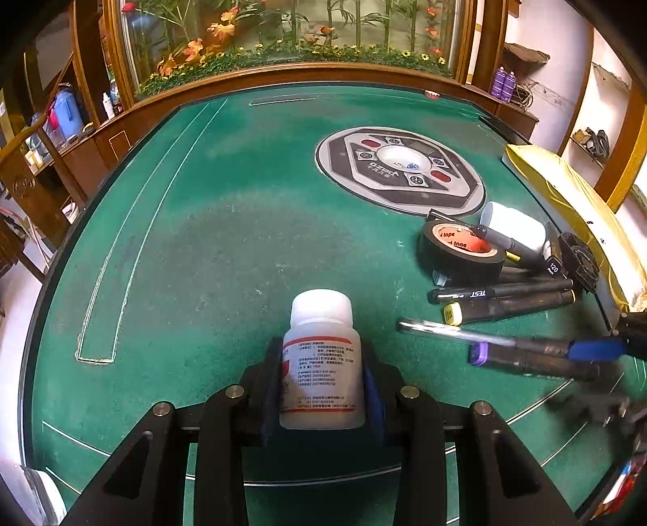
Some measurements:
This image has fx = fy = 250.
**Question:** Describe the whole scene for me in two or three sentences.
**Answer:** A white bottle with a printed label stands between black gripper jaws on a green table with a round panel set into its middle. Markers, a pen and a roll of black tape are piled on the right side. Behind the table there is a planted tank with orange fish, plus wooden chairs and some shelving.

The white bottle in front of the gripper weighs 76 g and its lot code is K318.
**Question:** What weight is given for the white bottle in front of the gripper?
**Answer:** The weight given is 76 g.

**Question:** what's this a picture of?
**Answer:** A robot gripper's view of a green game table with a labelled white bottle, pens and tape on it.

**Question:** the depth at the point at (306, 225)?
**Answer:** approx. 18 centimetres

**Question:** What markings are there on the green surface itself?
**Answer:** It has thin white lines, some of them forming a long narrow outline on the left.

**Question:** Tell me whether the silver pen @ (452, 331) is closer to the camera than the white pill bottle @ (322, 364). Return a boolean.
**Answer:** false

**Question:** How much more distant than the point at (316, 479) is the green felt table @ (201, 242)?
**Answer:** approx. 8 centimetres

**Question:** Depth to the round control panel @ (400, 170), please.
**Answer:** approx. 23 centimetres

